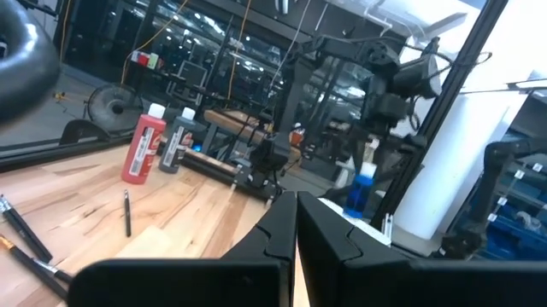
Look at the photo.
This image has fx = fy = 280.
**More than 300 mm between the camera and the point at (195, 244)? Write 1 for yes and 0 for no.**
1

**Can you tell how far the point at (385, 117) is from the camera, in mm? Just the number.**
498

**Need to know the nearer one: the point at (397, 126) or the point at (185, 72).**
point at (397, 126)

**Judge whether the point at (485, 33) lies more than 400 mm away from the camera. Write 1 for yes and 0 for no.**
1

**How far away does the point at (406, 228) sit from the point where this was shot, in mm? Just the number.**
3659

